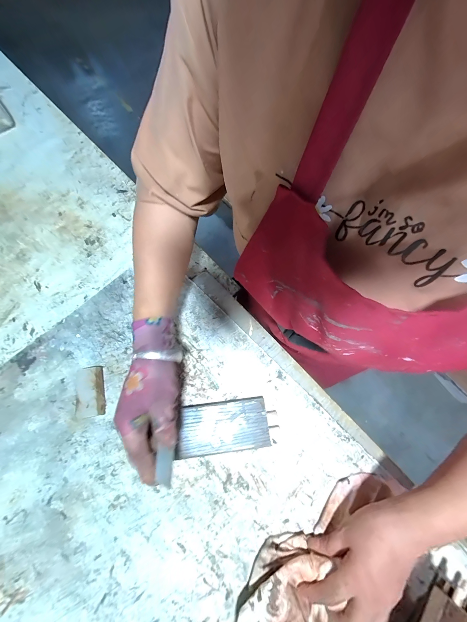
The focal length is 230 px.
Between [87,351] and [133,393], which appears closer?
[133,393]

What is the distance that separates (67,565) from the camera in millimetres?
290

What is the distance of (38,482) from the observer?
0.317 m

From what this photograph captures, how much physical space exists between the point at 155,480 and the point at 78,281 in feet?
1.169

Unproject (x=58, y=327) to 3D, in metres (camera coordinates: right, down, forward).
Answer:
(-0.288, 0.028, 0.381)

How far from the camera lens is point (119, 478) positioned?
1.056ft

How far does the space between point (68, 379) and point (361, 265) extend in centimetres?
42.1

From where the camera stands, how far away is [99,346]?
37.5 centimetres

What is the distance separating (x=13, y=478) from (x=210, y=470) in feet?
0.883

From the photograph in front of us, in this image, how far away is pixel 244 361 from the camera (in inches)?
14.74

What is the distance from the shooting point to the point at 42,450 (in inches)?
12.91

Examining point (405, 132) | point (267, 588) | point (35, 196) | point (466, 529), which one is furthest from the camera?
point (35, 196)

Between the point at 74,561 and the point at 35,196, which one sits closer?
the point at 74,561

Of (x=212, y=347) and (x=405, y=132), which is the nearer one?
(x=405, y=132)

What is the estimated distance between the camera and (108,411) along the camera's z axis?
34.6 centimetres

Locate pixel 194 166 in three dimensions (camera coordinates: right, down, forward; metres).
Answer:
(-0.039, -0.143, 0.229)

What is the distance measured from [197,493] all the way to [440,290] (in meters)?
0.365

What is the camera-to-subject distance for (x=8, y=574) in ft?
0.940

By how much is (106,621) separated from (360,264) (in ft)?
1.603

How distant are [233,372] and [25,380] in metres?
0.319

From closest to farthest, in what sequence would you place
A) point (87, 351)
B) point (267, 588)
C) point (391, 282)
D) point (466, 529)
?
1. point (391, 282)
2. point (466, 529)
3. point (267, 588)
4. point (87, 351)

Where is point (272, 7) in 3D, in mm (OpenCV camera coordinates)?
(21, -164, 125)

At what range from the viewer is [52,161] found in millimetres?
505
